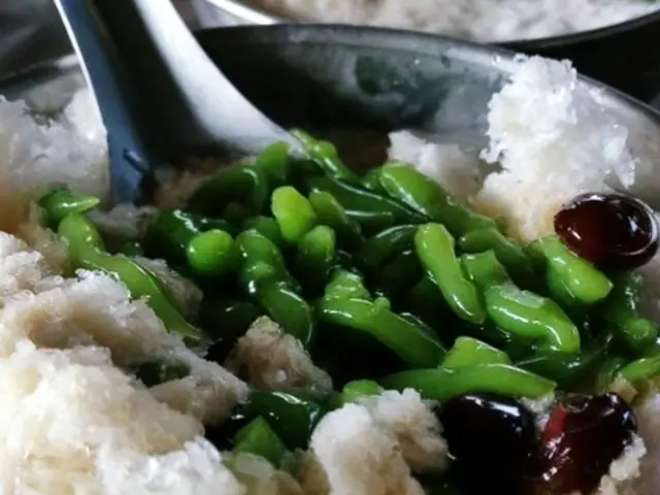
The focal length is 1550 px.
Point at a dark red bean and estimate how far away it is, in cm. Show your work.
Position in the image: (608, 230)
Endpoints: (555, 216), (657, 242)
Span in the image = √((657 − 555)² + (242 − 216)²) = 105 px
Actual span ≈ 1.5 cm
Distance = focal length × actual span / span in the image = 1550 × 1.5 / 105 = 22.1 cm
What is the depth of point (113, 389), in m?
0.18
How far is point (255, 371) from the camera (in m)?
0.21
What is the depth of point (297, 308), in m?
0.21
